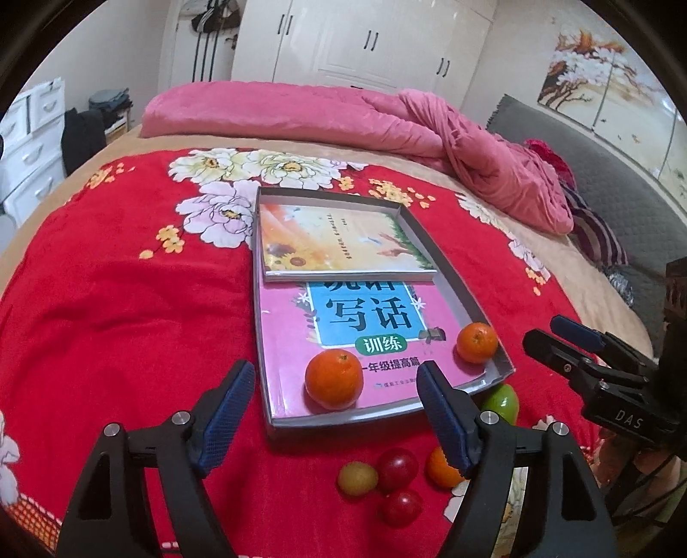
The range from the camera to the pink workbook near (292,326) is 22 cm.
From the viewpoint of this photo, pixel (281,247) is 28 cm away.
Going straight from the pink workbook near (292,326) to the shallow grey tray near (454,275) covers 20 cm.
Of pixel (208,162) and the shallow grey tray near (454,275), the camera is farther from pixel (208,162).
